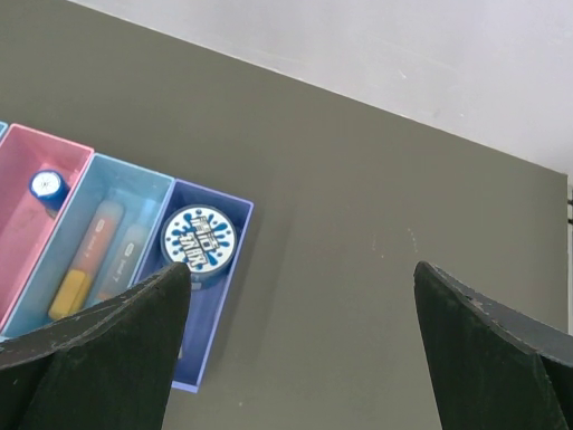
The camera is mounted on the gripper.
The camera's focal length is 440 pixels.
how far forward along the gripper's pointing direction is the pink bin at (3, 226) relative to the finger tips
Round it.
17 centimetres

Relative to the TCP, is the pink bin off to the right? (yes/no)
No

